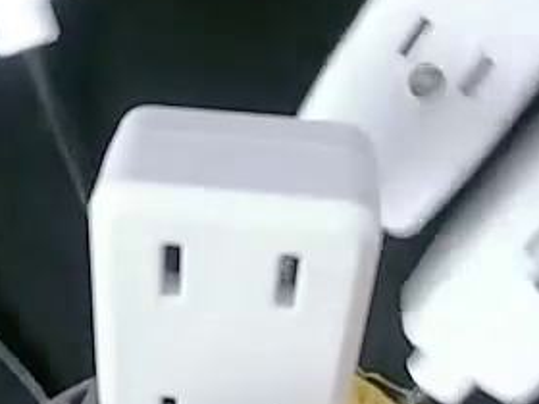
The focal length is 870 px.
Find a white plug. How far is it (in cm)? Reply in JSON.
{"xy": [470, 16], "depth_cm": 13.9}
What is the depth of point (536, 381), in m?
0.161
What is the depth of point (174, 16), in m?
0.164
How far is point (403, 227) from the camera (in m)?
0.158
